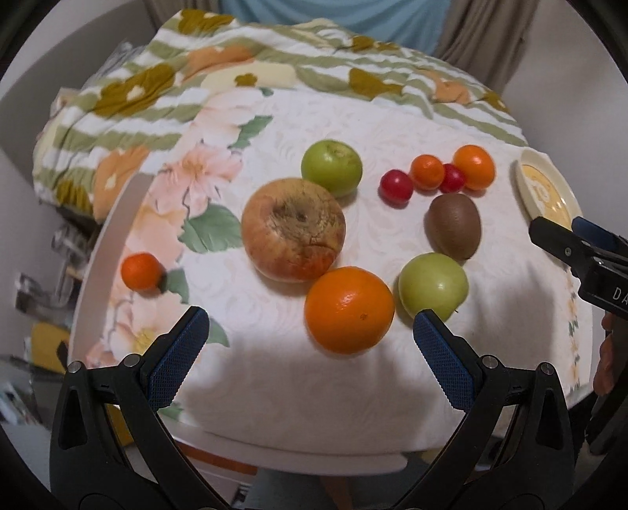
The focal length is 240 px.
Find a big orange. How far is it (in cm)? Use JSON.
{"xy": [348, 310], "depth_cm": 13.3}
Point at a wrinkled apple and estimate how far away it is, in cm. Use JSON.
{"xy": [293, 230], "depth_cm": 13.9}
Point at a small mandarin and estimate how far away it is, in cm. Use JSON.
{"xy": [141, 272], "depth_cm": 15.2}
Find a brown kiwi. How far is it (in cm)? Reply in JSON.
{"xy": [454, 226], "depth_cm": 18.1}
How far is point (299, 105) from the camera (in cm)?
28.2
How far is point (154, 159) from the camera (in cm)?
47.2
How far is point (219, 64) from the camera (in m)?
0.610
